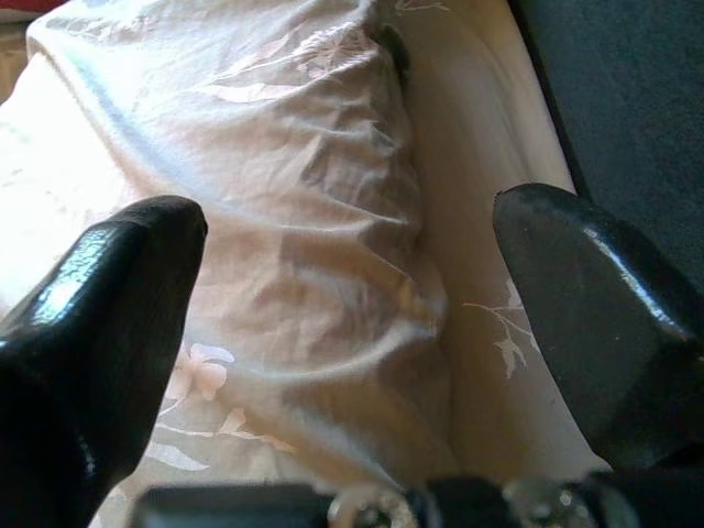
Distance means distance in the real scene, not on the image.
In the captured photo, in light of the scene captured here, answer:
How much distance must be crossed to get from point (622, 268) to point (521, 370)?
0.886 feet

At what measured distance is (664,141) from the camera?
9.88 inches

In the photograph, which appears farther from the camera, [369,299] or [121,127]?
[121,127]

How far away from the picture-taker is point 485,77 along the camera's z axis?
46.8cm

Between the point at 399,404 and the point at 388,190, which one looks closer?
the point at 399,404

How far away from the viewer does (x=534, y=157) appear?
0.410 meters

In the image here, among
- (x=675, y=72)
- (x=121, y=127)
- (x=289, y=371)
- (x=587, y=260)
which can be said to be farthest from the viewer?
(x=121, y=127)

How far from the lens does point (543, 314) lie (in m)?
0.083

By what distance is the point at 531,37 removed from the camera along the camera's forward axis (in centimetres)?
46.0

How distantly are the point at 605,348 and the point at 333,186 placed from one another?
19.2 cm

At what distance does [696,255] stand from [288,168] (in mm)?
223

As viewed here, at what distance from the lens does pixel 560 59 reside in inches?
15.46

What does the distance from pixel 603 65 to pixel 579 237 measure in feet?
1.022

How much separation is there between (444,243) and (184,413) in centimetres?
24.8

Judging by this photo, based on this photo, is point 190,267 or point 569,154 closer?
point 190,267

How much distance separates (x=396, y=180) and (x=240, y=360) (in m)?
0.145

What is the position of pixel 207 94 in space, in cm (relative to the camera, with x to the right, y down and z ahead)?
(-10.2, -11.5, 31.4)

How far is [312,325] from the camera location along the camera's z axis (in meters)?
0.199

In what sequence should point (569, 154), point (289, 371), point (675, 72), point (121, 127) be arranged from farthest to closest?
point (569, 154) > point (121, 127) > point (675, 72) > point (289, 371)

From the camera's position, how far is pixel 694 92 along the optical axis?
0.225 metres

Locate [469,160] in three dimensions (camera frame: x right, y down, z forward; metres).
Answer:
(0.110, -0.090, 0.416)

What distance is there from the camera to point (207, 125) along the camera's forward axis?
11.43 inches

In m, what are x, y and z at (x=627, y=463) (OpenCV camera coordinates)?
(0.041, 0.031, 0.065)
